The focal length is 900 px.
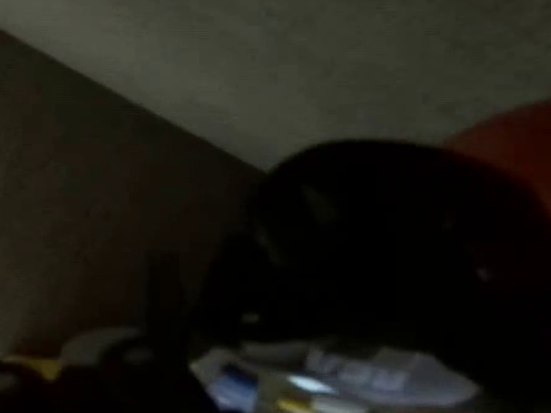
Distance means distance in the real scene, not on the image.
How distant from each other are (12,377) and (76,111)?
52.6cm

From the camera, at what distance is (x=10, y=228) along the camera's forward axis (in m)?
0.628

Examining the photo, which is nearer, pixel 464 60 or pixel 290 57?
pixel 464 60

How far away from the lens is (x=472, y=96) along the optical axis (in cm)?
27.6

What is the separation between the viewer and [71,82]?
0.621 meters

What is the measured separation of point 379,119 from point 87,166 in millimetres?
338

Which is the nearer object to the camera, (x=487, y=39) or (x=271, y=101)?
(x=487, y=39)

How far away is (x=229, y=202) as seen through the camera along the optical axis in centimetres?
63.7

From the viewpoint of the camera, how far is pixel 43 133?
2.046 ft

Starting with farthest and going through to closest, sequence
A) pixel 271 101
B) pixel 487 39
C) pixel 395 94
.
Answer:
pixel 271 101 > pixel 395 94 > pixel 487 39

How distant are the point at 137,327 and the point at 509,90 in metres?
0.432

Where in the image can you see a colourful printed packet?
(338, 401)

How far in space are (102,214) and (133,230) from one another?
25mm

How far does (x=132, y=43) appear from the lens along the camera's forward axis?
40.5cm

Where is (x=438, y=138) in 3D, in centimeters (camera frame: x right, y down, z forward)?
(5.5, -2.4, 32.5)

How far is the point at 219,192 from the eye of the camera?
2.086 feet

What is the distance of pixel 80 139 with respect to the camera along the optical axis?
2.051 feet

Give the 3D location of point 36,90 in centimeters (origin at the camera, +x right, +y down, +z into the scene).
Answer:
(-16.9, -8.2, 62.1)
